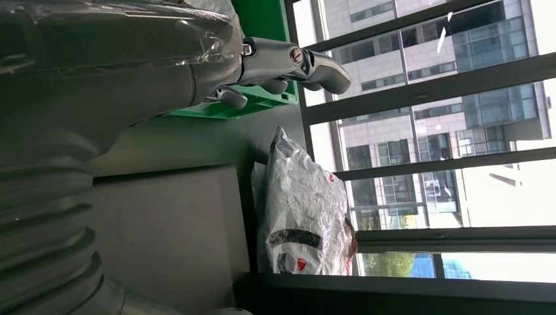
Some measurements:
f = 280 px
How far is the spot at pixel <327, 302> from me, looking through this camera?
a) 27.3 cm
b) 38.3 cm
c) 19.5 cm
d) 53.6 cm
a

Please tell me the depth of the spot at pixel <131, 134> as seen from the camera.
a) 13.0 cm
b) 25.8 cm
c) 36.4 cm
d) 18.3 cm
b

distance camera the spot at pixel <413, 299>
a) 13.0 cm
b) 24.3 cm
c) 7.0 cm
b

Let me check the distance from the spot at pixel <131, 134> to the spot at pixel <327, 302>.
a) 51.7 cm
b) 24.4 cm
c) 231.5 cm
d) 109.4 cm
b

